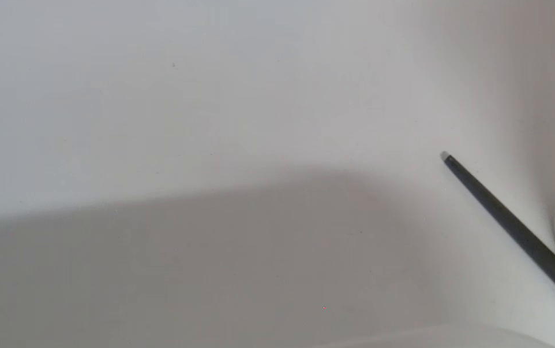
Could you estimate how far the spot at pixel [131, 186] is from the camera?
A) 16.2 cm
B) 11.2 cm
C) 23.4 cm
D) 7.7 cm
A)

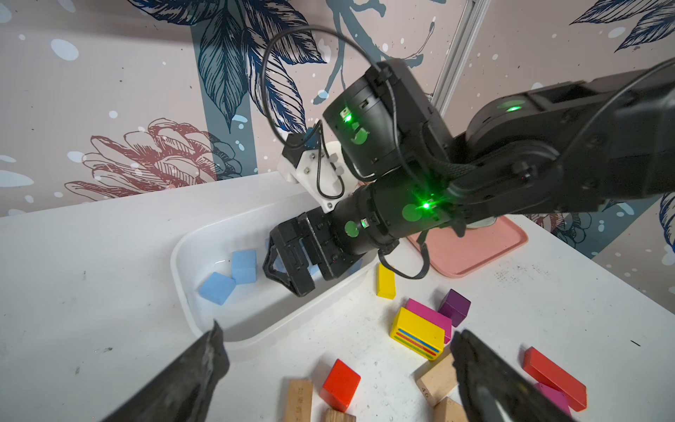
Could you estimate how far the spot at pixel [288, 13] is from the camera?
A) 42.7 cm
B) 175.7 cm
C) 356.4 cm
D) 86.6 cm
A)

